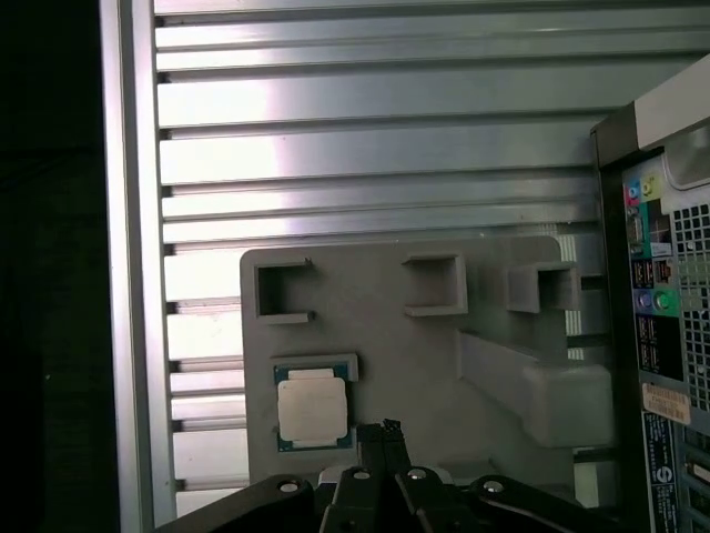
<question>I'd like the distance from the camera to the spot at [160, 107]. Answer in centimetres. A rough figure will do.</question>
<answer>30 centimetres</answer>
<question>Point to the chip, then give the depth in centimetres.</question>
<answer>[313, 404], 28 centimetres</answer>
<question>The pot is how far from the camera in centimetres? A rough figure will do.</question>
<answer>Not in this picture</answer>
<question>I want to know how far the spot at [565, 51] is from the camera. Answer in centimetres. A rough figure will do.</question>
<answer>31 centimetres</answer>
